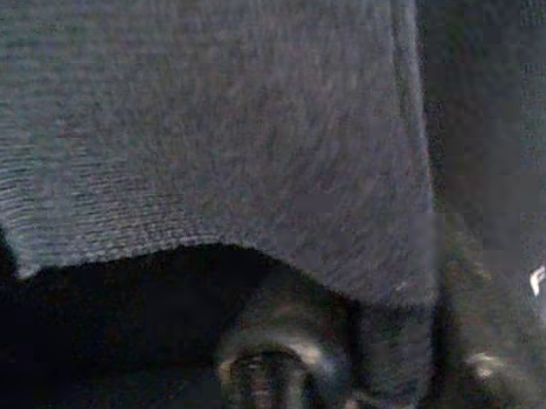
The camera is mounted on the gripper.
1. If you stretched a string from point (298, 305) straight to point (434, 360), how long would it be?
~1.9 cm
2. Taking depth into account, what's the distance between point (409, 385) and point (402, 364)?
~0.3 cm
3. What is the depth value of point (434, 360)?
~6.1 cm
